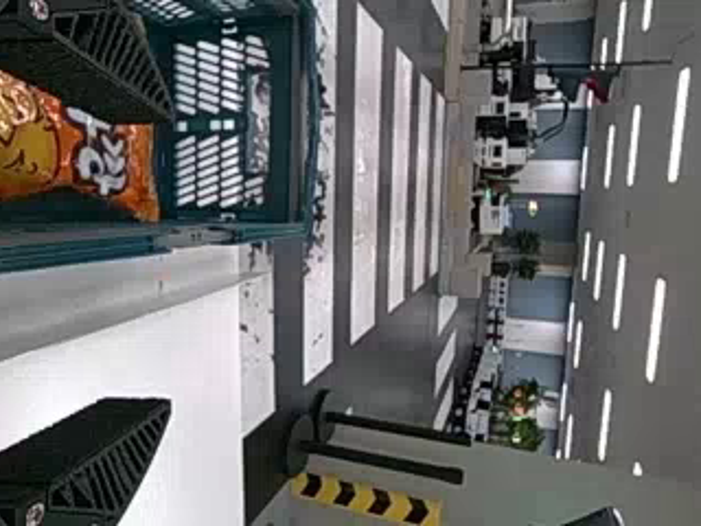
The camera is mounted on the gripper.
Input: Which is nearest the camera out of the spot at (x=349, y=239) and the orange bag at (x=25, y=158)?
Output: orange bag at (x=25, y=158)
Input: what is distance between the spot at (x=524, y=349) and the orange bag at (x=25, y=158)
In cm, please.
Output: 1569.4
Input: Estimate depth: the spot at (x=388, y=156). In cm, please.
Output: 384.7
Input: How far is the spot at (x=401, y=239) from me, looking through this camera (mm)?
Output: 4465
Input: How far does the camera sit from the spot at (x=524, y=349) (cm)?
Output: 1468.6
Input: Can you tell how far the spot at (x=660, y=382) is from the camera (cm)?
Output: 535.9
